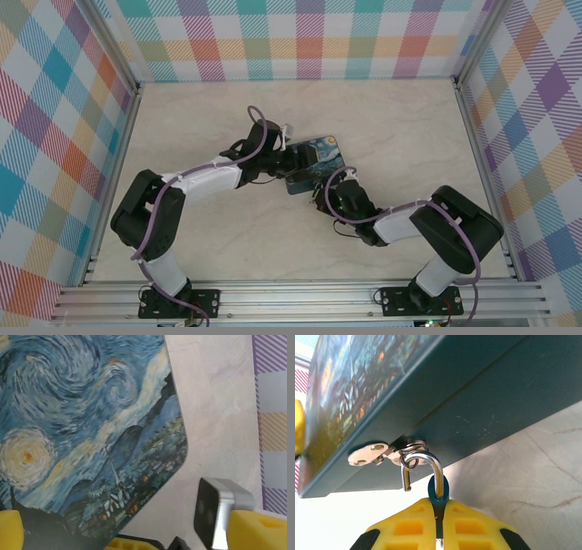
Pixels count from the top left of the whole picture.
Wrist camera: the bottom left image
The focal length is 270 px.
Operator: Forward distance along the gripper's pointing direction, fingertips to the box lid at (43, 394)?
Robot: 0.035 metres forward.
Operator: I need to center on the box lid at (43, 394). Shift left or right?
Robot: Pretty sure it's left.
